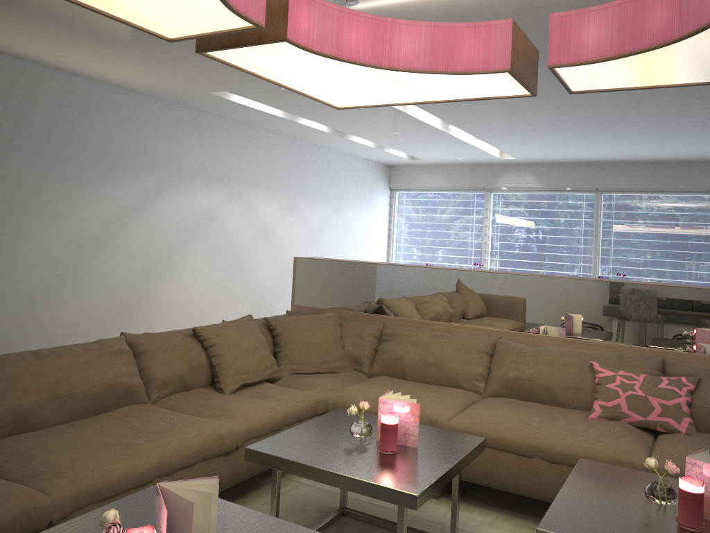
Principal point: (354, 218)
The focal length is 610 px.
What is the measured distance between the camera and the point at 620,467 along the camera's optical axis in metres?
2.14

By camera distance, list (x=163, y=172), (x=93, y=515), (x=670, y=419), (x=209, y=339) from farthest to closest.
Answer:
(x=163, y=172), (x=209, y=339), (x=670, y=419), (x=93, y=515)

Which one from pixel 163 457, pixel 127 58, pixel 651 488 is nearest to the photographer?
pixel 651 488

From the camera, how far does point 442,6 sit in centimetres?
349

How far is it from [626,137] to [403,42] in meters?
5.41

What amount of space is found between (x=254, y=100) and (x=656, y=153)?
17.8 feet

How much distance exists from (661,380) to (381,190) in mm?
8266

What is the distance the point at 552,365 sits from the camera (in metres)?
3.00

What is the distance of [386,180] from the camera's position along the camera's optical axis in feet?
36.1

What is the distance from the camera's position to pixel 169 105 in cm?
653

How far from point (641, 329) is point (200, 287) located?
5.06 metres

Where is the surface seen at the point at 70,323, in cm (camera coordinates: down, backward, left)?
(96, -558, 259)

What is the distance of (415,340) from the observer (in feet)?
11.2

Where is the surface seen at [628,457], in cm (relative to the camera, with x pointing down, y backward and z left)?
(92, -236, -105)

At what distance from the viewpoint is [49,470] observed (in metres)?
1.89

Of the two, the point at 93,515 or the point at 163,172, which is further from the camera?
the point at 163,172

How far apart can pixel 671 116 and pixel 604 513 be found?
5.18 m

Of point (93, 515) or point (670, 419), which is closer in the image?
point (93, 515)

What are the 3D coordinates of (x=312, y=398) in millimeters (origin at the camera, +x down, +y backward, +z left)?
(872, -2964, 206)

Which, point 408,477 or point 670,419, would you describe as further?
point 670,419

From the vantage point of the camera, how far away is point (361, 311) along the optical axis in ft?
12.9

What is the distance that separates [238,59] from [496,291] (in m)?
1.91

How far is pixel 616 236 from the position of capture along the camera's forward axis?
9341 mm
